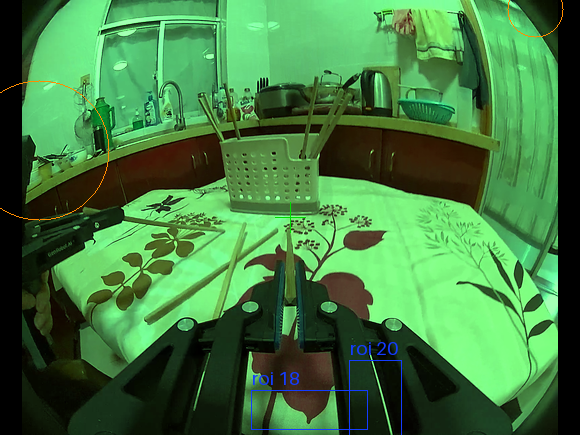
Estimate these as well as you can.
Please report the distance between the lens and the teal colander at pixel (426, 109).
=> 684 mm.
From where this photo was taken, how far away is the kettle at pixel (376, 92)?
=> 719 mm.
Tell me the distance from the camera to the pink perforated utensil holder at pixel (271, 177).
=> 374 mm.
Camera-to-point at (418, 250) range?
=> 271 mm.
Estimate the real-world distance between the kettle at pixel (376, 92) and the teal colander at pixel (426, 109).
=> 243 mm.
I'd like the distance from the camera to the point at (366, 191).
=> 513 mm.
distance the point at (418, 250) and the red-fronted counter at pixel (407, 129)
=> 479 mm.
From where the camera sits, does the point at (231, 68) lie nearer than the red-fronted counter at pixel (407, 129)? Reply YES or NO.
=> NO.
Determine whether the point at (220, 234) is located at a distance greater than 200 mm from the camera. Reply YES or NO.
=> YES.
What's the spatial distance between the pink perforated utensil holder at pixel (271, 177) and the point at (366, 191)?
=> 272 mm.
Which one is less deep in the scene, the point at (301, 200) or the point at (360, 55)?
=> The point at (301, 200).
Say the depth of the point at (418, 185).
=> 613 mm.
